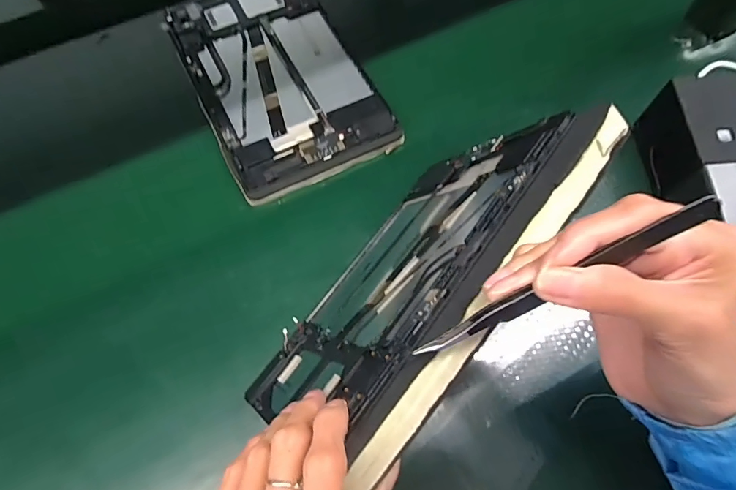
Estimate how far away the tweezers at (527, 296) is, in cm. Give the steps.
Opposite edges: (411, 353), (719, 204)
True span across the view ≈ 13.1 cm
Span in pixels = √((719 - 411)² + (353 - 204)²) = 342 px
Focal length ≈ 430 px
Depth = focal length × true span / span in pixels = 430 × 13.1 / 342 = 16.5 cm
